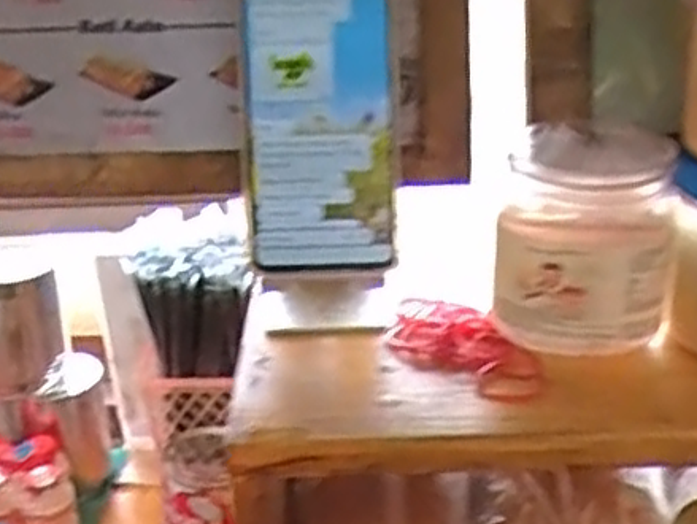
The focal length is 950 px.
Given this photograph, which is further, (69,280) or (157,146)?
(69,280)

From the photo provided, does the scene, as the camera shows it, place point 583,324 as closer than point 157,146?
Yes

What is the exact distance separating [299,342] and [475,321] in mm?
92

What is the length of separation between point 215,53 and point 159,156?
5.9cm

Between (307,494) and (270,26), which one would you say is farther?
(307,494)

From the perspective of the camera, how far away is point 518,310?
0.440 meters

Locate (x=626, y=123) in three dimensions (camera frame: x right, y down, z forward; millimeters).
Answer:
(137, -69, 471)

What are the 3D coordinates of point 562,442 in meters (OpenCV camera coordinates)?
(0.089, 0.074, 0.395)

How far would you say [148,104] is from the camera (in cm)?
47.8

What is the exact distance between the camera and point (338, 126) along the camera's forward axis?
451 millimetres

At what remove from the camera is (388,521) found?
47.6 cm

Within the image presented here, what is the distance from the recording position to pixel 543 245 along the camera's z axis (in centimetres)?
42.2

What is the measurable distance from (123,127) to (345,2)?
0.423ft

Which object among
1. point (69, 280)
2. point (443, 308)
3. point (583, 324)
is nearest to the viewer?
point (583, 324)

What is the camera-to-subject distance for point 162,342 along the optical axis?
679 millimetres

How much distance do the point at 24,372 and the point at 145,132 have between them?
1.207 ft

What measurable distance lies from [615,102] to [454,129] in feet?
0.261

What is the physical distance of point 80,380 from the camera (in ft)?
2.515

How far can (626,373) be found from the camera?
0.435 metres

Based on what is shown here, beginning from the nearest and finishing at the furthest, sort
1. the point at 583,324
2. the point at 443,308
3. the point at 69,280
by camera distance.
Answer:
the point at 583,324 < the point at 443,308 < the point at 69,280

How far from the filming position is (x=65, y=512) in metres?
0.703

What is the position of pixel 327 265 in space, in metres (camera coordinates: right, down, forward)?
(-0.010, 0.002, 0.461)

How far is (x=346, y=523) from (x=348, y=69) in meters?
0.227
